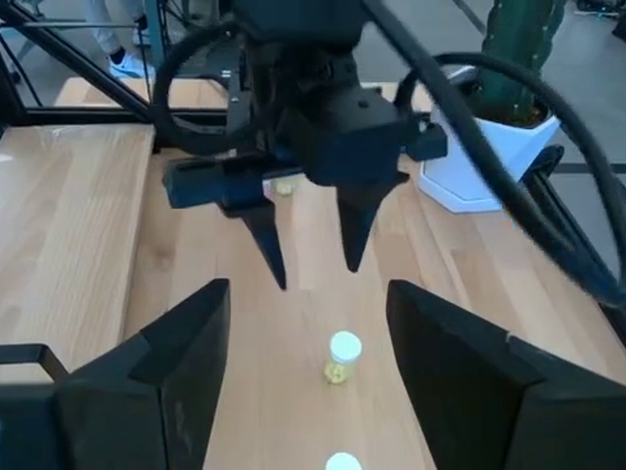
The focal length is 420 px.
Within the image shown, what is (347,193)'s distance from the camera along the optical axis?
30.3cm

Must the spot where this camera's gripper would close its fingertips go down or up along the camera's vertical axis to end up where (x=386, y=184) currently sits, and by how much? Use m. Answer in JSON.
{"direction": "up", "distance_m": 0.050}

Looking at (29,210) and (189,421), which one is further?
(29,210)

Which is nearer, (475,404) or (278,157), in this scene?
(475,404)

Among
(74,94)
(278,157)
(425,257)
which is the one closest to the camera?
(278,157)

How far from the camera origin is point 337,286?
482 millimetres

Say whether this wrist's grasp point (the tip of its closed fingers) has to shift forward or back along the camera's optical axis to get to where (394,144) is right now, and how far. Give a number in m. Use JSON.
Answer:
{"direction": "forward", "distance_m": 0.101}

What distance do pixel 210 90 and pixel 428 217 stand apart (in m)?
0.428

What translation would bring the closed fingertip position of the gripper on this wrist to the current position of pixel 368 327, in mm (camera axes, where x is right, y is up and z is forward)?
(58, -79, 343)

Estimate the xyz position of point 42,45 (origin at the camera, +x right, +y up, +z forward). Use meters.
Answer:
(-0.318, 0.224, 0.460)

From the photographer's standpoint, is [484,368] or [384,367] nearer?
[484,368]

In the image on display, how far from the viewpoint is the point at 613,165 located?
223.5cm

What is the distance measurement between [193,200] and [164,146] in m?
0.418

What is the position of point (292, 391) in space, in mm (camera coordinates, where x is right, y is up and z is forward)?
(-20, -147, 397)

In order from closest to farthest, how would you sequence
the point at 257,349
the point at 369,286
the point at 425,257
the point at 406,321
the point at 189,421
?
1. the point at 189,421
2. the point at 406,321
3. the point at 257,349
4. the point at 369,286
5. the point at 425,257

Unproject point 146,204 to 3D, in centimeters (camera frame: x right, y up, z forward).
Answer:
(-21.7, 4.0, 53.1)

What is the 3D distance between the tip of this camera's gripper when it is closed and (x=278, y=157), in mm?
155

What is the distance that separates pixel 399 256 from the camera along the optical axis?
521 millimetres

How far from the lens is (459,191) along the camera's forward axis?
562 millimetres

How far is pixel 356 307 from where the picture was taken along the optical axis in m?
0.467

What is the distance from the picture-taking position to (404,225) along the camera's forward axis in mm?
557

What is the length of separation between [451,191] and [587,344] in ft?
0.737

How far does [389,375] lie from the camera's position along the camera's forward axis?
16.51 inches

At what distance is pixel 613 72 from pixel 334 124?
11.618 feet

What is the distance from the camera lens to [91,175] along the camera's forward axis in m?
0.490

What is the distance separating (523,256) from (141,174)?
482 mm

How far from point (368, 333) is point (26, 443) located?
0.431m
